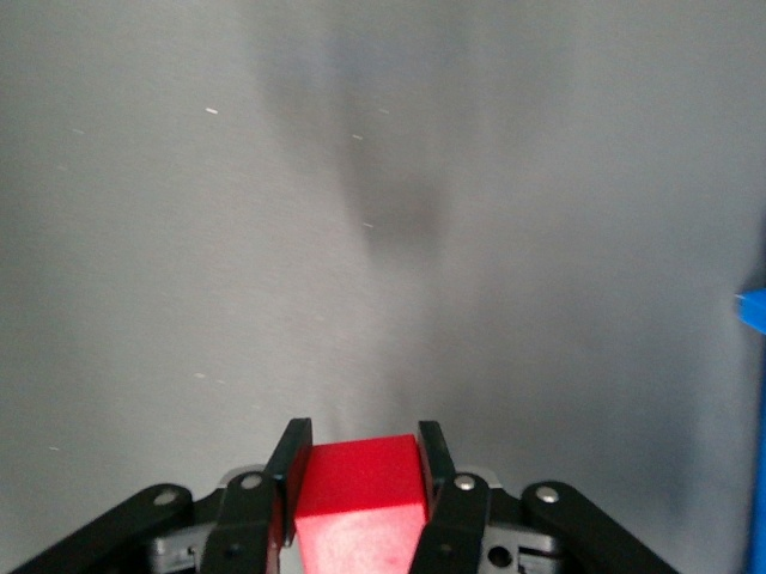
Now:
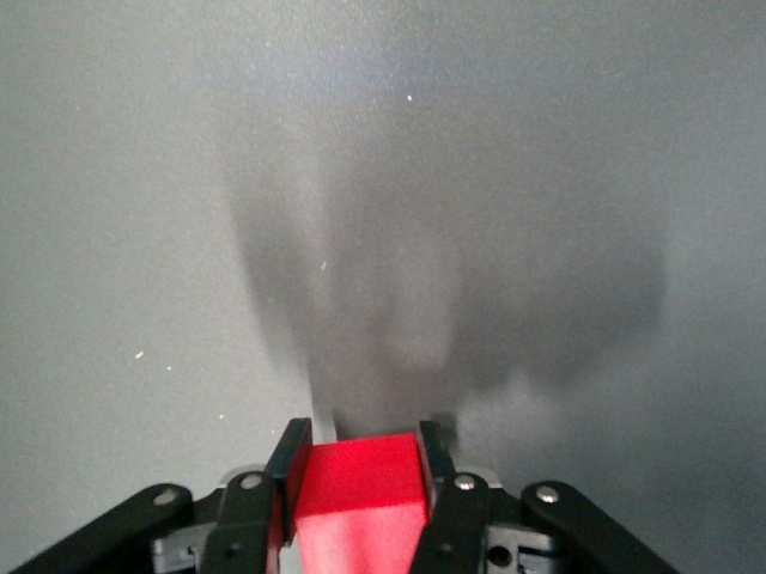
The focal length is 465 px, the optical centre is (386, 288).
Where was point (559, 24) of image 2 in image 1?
[444, 186]
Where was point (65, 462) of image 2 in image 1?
[140, 449]
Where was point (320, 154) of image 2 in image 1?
[306, 259]
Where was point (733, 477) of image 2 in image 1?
[543, 416]
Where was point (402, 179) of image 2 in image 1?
[357, 272]
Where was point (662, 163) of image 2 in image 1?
[502, 259]
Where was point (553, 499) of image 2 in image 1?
on the gripper
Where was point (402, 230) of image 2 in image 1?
[358, 299]
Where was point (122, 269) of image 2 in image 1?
[177, 330]
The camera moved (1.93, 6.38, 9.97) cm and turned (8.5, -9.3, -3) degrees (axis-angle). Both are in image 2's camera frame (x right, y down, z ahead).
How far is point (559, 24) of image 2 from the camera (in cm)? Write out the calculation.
Match in image 1: (444, 186)
Lens distortion: small
Corrected for the turn = (444, 186) rotated by (-8.5, 9.3, 3) degrees = (525, 260)
Disparity in y = 260 - 24 = 236 px
Pixels from centre = 260 - 288 = -28 px
Depth = (focal length * move down - pixels from centre * move ahead) / disparity = (465 * 6.38 - (-28) * 9.97) / 236 = (2966.7 - (-279.16)) / 236 = 3245.86 / 236 = 13.8 cm
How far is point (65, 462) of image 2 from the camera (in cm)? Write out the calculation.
Match in image 1: (140, 449)
Lens distortion: small
Corrected for the turn = (140, 449) rotated by (-8.5, 9.3, 3) degrees = (209, 505)
Disparity in x = 209 - 65 = 144 px
Pixels from centre = 209 - 386 = -177 px
Depth = (focal length * move right - pixels from centre * move ahead) / disparity = (465 * 1.93 - (-177) * 9.97) / 144 = (897.45 - (-1764.69)) / 144 = 2662.14 / 144 = 18.5 cm
